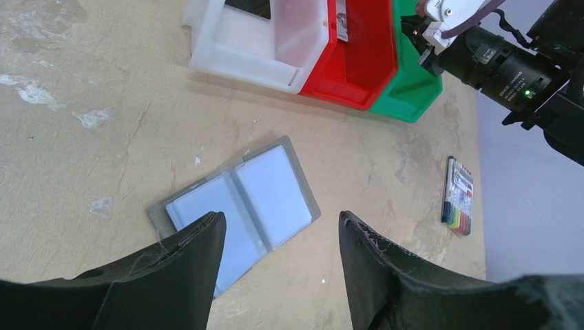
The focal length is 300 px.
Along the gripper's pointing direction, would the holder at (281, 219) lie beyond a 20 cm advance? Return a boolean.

False

